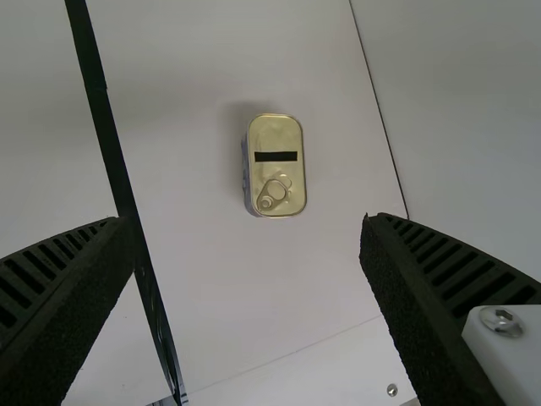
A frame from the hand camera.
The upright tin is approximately 2 in in width.
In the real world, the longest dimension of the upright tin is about 4 in.
